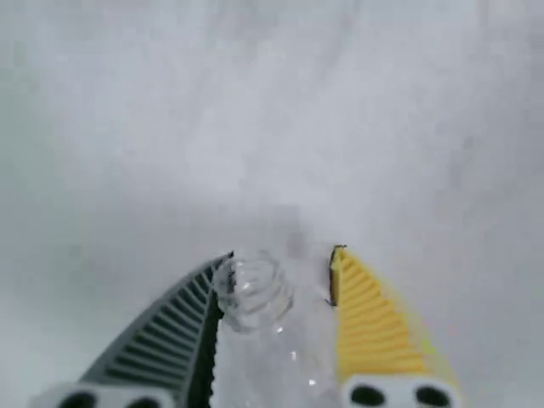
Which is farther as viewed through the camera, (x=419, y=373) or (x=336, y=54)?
(x=336, y=54)

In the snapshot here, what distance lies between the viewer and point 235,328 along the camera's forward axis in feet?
0.470

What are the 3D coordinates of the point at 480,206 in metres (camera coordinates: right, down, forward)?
(0.071, 0.000, 0.132)

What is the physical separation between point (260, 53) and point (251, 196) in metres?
0.046

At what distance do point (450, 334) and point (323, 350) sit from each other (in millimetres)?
50

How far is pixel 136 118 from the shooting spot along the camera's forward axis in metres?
0.124

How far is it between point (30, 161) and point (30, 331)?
0.071m

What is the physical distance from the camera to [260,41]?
0.115 m

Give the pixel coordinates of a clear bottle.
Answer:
[255,297]

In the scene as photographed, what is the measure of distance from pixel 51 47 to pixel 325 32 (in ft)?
0.271

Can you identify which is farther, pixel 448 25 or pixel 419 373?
pixel 448 25

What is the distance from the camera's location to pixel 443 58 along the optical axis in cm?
11.6

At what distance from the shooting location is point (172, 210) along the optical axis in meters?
0.134

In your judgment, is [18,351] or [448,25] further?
[18,351]

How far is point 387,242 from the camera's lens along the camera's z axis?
0.450ft

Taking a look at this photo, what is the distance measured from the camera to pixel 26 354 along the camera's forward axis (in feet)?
0.515

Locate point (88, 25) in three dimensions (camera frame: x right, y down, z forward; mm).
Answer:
(-55, -54, 114)

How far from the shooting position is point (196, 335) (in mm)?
93
